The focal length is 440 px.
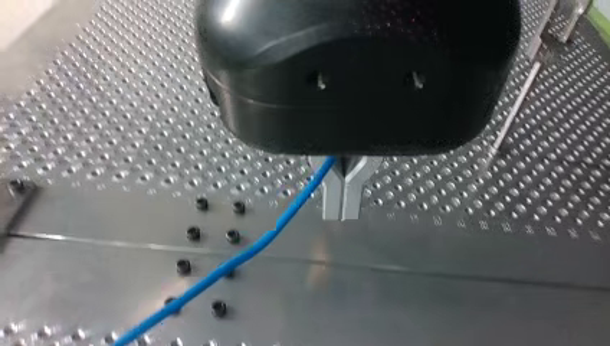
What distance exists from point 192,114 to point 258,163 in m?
0.096

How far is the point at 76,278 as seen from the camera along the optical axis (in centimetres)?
29.5

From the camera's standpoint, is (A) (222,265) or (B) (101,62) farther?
(B) (101,62)

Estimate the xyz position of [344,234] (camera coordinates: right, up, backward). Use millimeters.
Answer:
(28, -38, -349)

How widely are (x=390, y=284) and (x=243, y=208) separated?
0.427 feet

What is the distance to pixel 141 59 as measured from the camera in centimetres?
49.9

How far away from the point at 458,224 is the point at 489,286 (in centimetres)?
6.1

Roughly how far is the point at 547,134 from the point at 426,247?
0.239m

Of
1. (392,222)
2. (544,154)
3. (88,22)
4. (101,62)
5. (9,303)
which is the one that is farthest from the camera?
(88,22)

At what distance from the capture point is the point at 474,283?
329 millimetres

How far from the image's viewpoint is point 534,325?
1.016ft

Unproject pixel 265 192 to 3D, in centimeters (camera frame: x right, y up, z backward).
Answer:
(-3.8, -0.5, -37.3)

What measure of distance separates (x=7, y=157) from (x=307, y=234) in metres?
0.259

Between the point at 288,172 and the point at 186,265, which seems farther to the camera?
the point at 288,172

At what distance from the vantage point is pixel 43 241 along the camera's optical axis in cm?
31.4

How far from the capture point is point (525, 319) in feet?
1.024

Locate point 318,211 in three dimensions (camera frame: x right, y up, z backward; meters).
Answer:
(0.007, -0.020, -0.364)

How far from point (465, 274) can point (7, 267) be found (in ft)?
1.067

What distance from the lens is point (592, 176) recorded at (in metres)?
0.439

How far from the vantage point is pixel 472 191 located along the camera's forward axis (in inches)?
15.99

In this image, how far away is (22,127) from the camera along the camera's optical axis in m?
0.396

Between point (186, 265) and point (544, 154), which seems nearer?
point (186, 265)

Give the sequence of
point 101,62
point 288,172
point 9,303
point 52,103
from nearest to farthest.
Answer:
point 9,303 < point 288,172 < point 52,103 < point 101,62
